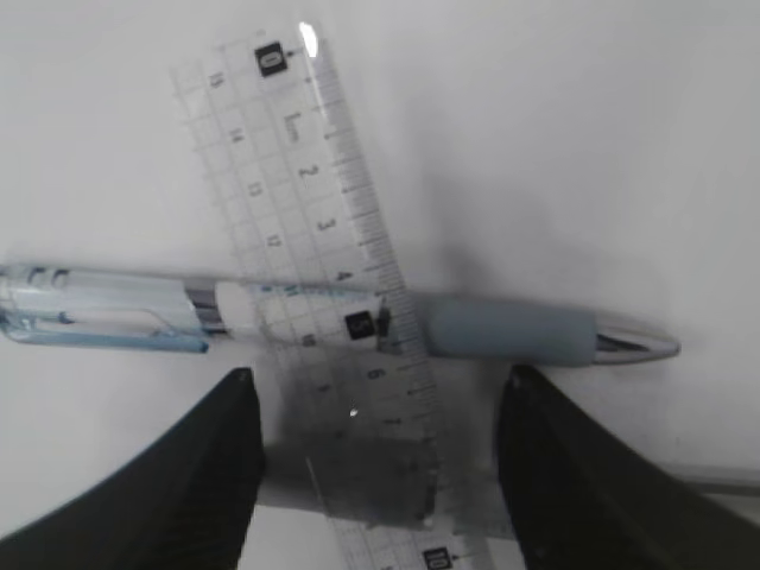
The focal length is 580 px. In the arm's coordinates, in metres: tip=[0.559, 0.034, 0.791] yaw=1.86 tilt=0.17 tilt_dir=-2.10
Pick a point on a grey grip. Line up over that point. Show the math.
Grey grip: pixel (499, 331)
Where the gripper would land: (376, 385)
Error right in the picture: about 0.024 m
Error up in the picture: about 0.016 m
Picture right, in the arm's axes = (cos(yaw), sin(yaw)) = (cos(1.86), sin(1.86)) = (-0.285, 0.958)
Picture up, in the arm's axes = (-sin(yaw), cos(yaw)) = (-0.958, -0.285)
Move = error right * picture right + error up * picture up = 0.024 * (-0.285, 0.958) + 0.016 * (-0.958, -0.285) = (-0.022, 0.018) m
Goal = tip + move = (0.559, 0.034) + (-0.022, 0.018) = (0.537, 0.052) m
Distance to move = sqrt((-0.022)^2 + 0.018^2) = 0.028 m
Lined up to begin with (within 0.02 m)? 0.028 >= 0.02, so no
